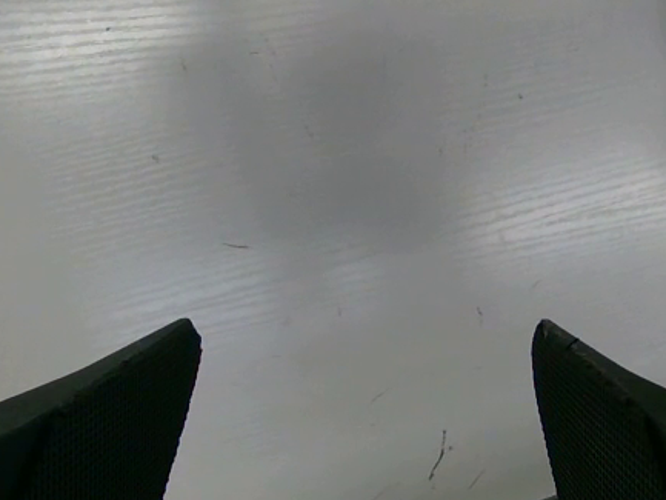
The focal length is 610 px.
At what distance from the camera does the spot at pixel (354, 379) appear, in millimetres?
353 millimetres
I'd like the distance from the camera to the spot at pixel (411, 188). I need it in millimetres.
316 millimetres
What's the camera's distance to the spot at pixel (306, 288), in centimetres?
32.7 centimetres
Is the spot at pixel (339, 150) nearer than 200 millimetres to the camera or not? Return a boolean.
false
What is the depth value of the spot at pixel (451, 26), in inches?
11.4 inches
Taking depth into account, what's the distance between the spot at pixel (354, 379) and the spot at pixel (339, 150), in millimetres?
136 millimetres
